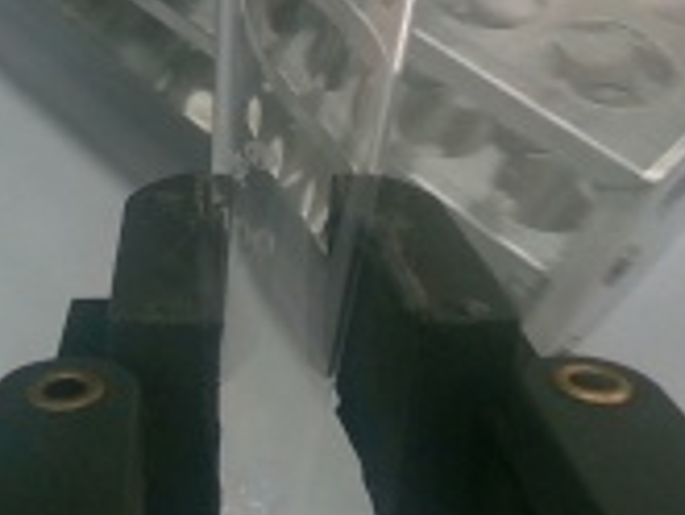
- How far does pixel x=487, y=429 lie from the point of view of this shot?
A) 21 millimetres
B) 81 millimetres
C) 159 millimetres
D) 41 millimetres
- B)
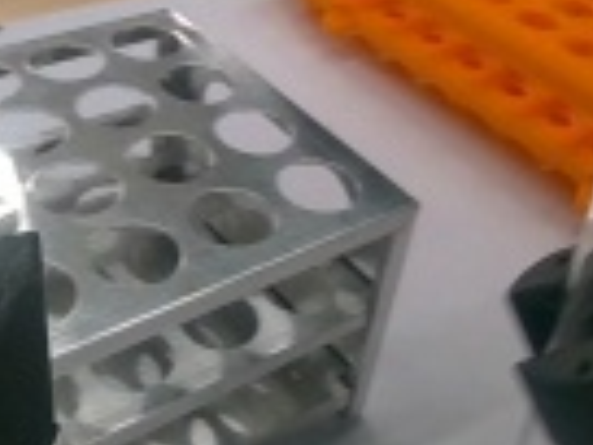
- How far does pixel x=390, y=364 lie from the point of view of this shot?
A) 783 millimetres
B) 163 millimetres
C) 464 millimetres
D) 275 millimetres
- D)
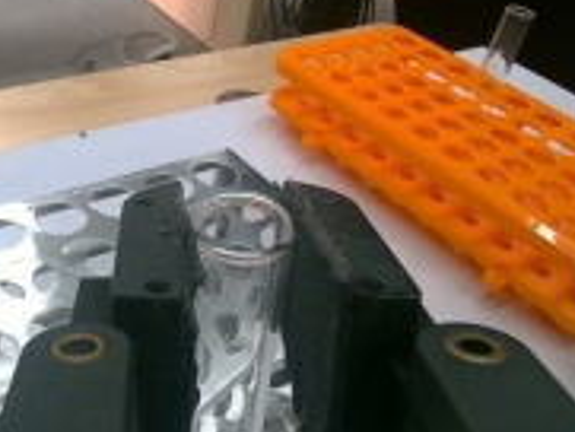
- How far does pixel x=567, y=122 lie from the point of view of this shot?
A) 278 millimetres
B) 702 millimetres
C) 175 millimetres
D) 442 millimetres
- D)
